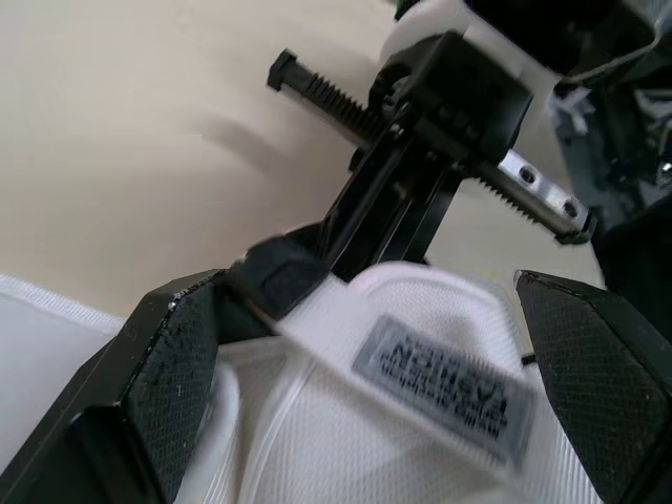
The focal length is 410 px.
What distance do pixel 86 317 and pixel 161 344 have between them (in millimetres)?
70

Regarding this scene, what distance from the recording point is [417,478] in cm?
7.7

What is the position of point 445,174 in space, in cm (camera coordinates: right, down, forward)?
(3.5, -2.4, 13.3)

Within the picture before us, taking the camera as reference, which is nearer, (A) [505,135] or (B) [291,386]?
(B) [291,386]

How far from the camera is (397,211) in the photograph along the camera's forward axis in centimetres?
12.6

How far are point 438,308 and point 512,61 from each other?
0.09 metres

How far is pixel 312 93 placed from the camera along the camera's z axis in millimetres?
150

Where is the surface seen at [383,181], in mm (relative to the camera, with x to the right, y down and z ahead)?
(14, -21, 125)

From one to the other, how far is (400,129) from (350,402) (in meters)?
0.09

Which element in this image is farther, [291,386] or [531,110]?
[531,110]

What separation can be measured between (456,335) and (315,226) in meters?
0.05

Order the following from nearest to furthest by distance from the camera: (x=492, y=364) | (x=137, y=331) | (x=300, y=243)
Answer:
(x=137, y=331) < (x=492, y=364) < (x=300, y=243)

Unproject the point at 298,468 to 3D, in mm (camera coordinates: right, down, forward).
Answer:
(-7, 40, 75)

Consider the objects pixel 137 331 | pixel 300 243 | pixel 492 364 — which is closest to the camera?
pixel 137 331

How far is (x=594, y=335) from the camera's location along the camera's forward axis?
0.07 metres

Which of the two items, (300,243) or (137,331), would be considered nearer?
(137,331)

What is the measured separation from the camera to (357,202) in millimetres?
123

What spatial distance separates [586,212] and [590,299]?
0.08 metres

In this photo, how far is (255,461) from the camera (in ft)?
0.25

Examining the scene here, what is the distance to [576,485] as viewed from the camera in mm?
76

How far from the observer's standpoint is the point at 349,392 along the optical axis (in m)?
0.08

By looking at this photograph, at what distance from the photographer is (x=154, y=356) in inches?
2.49

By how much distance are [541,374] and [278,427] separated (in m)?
0.05
